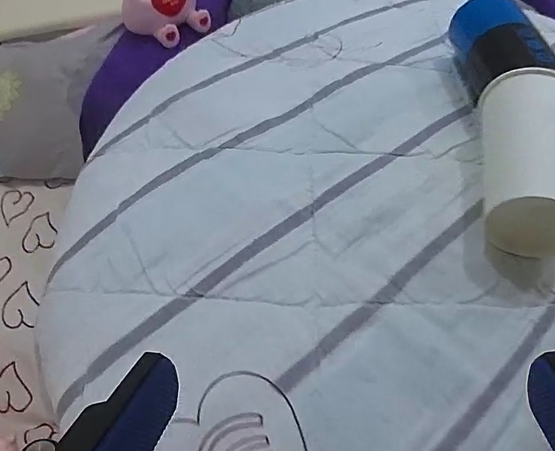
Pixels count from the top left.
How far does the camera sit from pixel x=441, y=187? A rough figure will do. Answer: About 24 centimeters
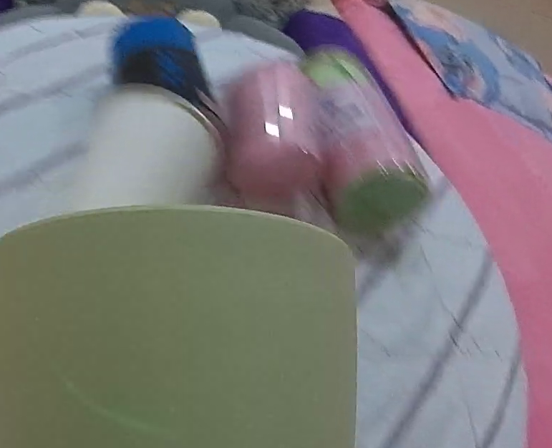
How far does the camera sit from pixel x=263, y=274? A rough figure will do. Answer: About 7 centimeters
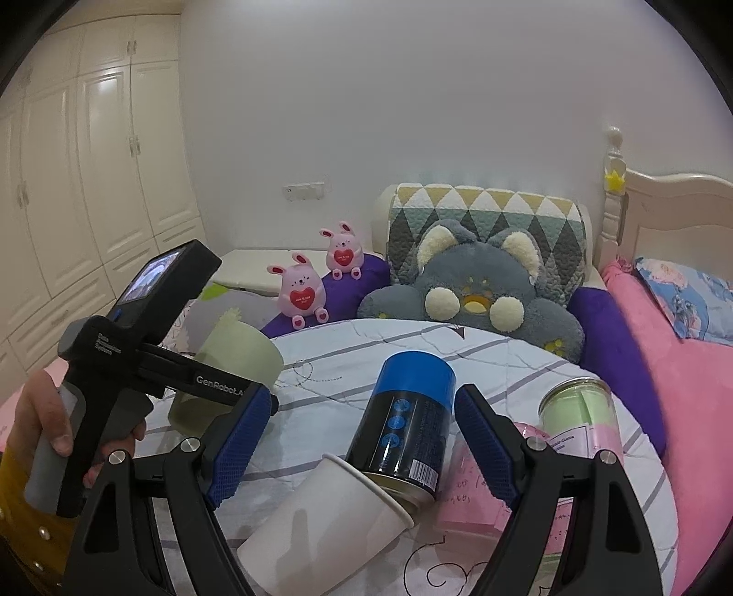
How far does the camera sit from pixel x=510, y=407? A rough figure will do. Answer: About 22 centimeters
